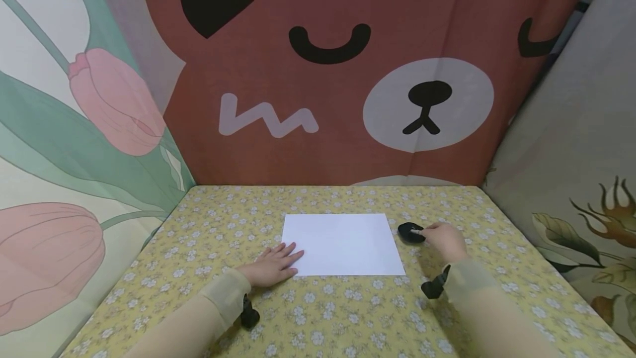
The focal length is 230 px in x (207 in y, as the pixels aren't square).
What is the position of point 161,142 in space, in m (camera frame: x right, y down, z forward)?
(-0.449, -0.120, 0.684)

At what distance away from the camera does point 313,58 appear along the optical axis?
57.0cm

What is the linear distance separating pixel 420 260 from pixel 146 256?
68.8 cm

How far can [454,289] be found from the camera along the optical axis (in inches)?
15.55

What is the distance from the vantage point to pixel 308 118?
2.190 ft

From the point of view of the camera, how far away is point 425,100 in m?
0.627

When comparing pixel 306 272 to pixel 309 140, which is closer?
pixel 306 272

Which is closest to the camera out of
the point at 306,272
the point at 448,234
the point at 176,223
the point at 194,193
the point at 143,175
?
the point at 448,234

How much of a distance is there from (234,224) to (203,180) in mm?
267

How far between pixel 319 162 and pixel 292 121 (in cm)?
17.7

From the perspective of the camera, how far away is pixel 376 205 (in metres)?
0.738

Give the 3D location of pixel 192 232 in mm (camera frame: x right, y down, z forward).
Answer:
(-347, 167, 662)

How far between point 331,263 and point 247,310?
0.702 feet

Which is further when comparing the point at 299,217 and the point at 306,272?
the point at 299,217

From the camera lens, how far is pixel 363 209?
28.57 inches

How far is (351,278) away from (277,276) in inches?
6.57

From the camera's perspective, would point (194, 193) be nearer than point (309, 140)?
No

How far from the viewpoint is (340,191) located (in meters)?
0.796

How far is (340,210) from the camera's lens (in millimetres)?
720

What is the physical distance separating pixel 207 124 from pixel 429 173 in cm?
72.7

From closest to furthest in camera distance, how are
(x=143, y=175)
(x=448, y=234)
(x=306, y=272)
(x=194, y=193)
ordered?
(x=448, y=234), (x=306, y=272), (x=143, y=175), (x=194, y=193)

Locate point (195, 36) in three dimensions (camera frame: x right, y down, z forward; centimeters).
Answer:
(-28.5, -37.4, 55.4)

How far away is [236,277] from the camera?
17.23 inches
